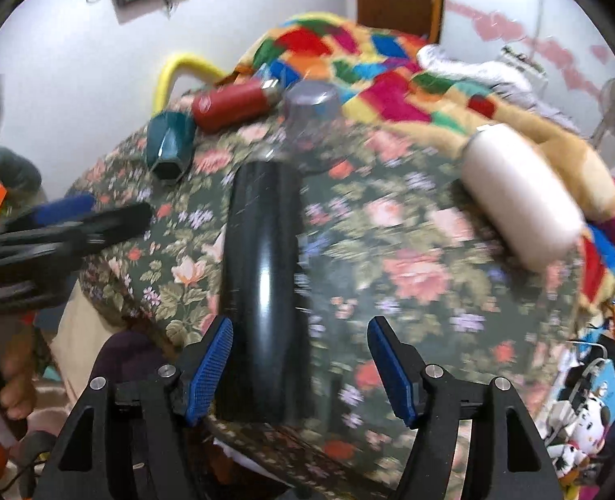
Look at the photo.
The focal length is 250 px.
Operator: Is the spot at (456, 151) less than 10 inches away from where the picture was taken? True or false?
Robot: False
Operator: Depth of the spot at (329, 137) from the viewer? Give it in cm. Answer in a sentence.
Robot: The z-distance from the camera to the spot at (329, 137) is 23.4 centimetres.
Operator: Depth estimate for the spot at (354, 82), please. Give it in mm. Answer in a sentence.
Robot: Along the camera's viewing axis, the spot at (354, 82) is 596 millimetres out.
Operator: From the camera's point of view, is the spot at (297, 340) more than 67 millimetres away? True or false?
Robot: True
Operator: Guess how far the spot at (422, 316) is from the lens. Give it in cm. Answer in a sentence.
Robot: Measured from the camera, the spot at (422, 316) is 18.0 centimetres away.
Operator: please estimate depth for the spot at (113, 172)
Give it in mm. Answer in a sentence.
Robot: Relative to the camera, the spot at (113, 172) sits at a depth of 387 millimetres.
